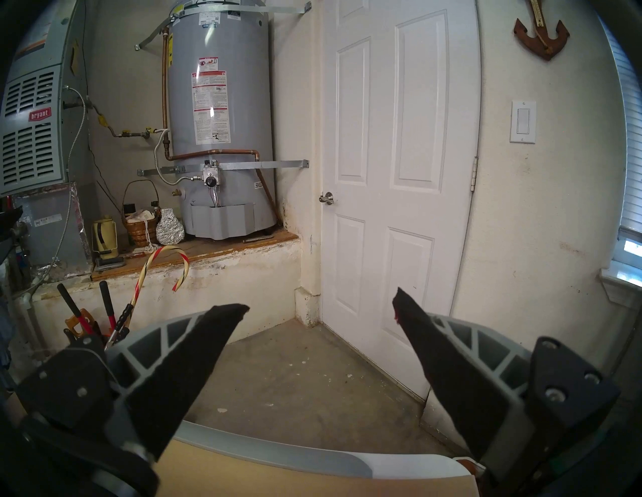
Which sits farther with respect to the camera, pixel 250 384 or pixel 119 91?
pixel 119 91

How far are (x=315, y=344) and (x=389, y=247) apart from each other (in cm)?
80.8

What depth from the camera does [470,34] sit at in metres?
0.60

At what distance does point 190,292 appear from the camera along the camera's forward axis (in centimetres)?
120.0

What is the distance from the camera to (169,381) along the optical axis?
6.8 cm

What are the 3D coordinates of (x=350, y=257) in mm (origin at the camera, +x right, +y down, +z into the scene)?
(175, 75, 1279)

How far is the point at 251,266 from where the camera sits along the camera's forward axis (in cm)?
141.0

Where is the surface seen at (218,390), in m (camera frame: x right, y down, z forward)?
(-0.495, 0.739, 1.124)

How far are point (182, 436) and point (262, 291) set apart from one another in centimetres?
128.8

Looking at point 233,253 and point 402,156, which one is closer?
point 402,156

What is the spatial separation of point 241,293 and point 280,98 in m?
1.22

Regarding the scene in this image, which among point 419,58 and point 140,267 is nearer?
point 419,58

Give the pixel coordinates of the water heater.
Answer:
[218, 114]

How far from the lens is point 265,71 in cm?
139.3

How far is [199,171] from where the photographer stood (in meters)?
1.27

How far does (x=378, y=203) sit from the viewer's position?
1.06m

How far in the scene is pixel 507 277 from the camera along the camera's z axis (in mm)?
651

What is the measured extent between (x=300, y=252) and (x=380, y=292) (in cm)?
64.9
